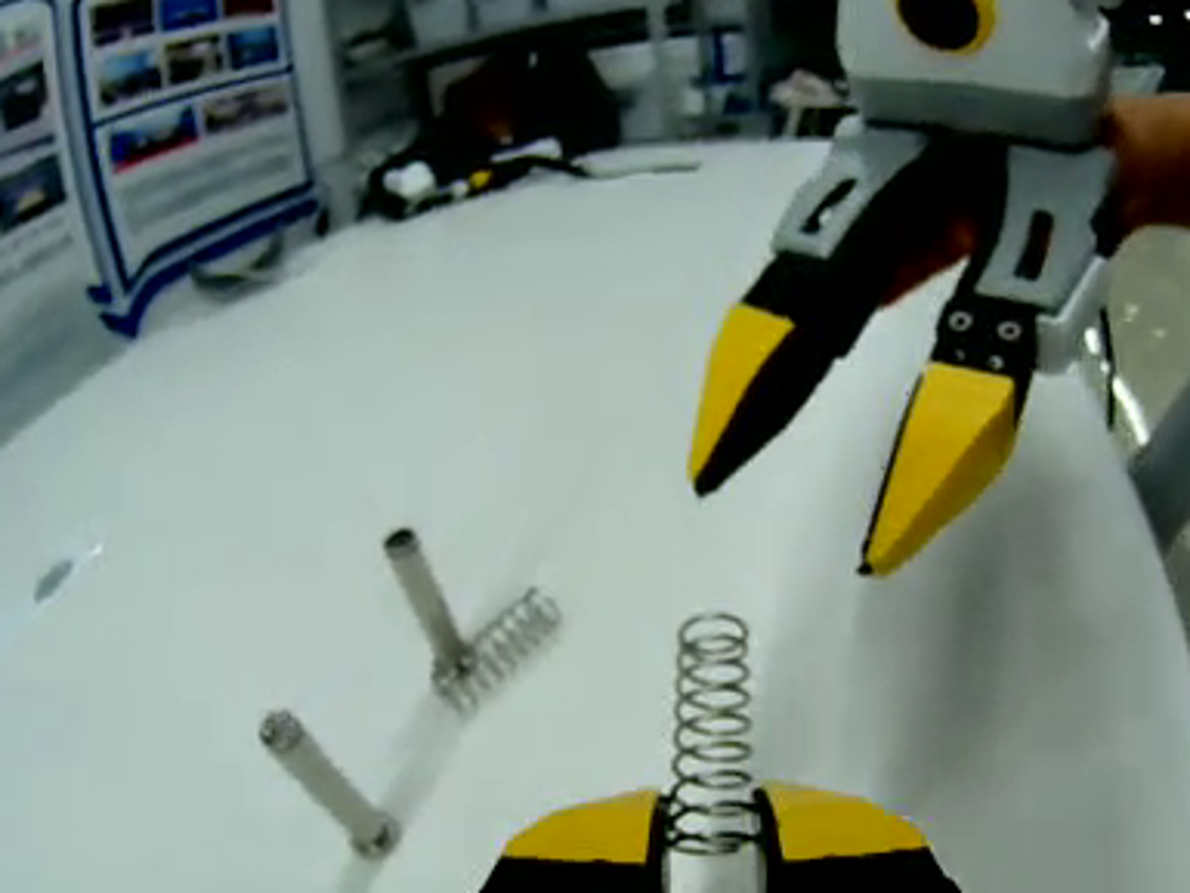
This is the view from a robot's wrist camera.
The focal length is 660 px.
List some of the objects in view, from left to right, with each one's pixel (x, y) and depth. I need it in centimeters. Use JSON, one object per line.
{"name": "metal rod", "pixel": [372, 832], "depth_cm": 15.3}
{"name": "metal rod", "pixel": [403, 548], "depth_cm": 18.3}

